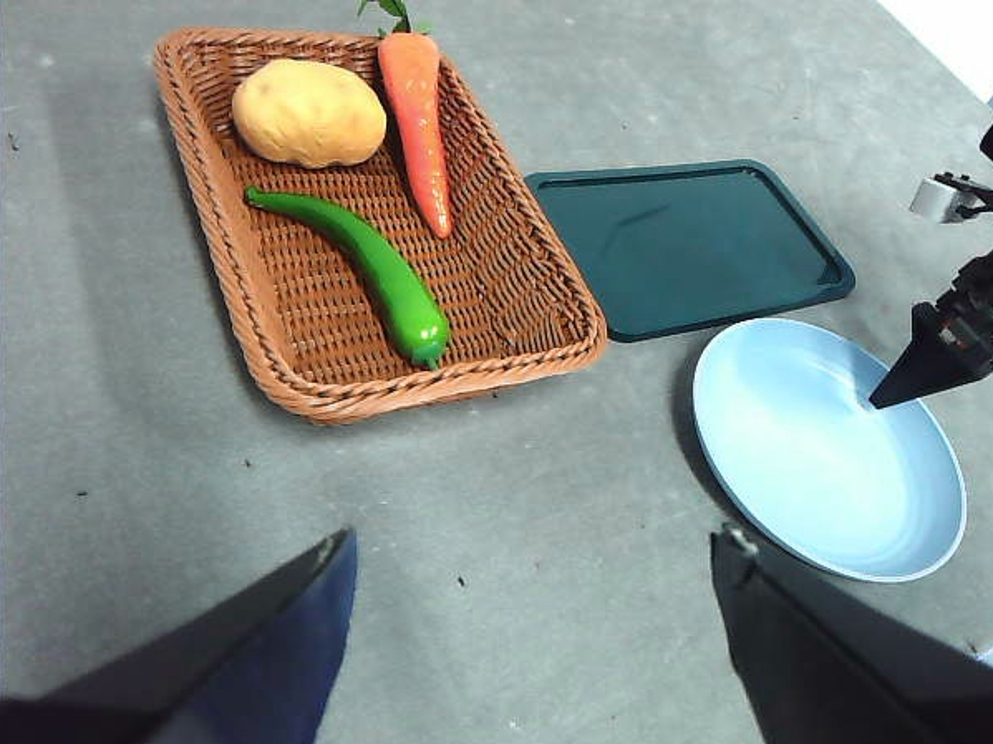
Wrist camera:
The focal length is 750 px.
Which direction, right or left, would the red-orange carrot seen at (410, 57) travel in this view if relocated farther from the gripper on the same side?
left
Looking through the wrist camera, on which side of the gripper would you not find the red-orange carrot: left or right?
right
In a left-right flipped copy of this image, is the gripper to the right or left of the pepper seen at (416, 323)?
left
